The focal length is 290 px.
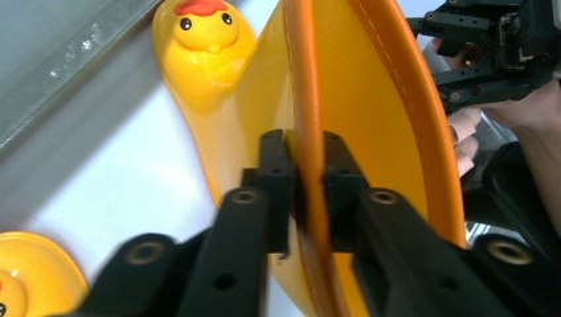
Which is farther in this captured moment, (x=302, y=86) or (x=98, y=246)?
(x=98, y=246)

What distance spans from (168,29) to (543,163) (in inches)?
15.65

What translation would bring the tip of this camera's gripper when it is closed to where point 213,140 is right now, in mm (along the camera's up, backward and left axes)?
(9, -103, 54)

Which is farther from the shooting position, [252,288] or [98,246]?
[98,246]

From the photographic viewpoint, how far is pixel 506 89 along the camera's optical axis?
219 mm

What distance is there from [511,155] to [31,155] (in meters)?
0.506

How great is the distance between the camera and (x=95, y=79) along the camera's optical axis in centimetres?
22.2

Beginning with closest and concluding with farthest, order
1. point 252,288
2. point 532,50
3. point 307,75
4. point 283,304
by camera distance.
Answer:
1. point 252,288
2. point 307,75
3. point 532,50
4. point 283,304

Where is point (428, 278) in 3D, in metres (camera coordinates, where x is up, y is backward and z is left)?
(-0.022, -0.052, -0.027)

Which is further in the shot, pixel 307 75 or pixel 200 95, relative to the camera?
pixel 200 95

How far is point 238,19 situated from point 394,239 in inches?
8.01

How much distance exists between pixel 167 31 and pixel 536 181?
42.7 cm

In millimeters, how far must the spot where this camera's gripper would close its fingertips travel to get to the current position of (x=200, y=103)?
123

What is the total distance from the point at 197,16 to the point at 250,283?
196mm

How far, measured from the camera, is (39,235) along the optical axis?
198 millimetres

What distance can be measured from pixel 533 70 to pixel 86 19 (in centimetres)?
34.3

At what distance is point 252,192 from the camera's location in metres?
0.079

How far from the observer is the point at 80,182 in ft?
0.712

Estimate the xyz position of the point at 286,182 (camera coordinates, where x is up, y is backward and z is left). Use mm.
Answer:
(-7, -83, -2)

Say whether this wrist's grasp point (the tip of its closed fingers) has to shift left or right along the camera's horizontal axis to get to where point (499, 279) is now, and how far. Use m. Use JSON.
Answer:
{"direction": "right", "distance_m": 0.037}

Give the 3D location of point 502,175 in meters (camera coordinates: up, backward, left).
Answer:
(-0.020, -0.359, -0.279)

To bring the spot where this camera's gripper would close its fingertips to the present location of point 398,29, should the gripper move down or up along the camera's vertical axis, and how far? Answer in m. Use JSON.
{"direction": "up", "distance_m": 0.040}

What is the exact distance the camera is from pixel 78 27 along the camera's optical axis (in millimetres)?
218

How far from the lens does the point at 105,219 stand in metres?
0.222

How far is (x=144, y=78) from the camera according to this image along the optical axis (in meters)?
0.233

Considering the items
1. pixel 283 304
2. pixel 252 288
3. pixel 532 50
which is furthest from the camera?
pixel 283 304

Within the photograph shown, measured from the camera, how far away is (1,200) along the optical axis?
0.663 ft
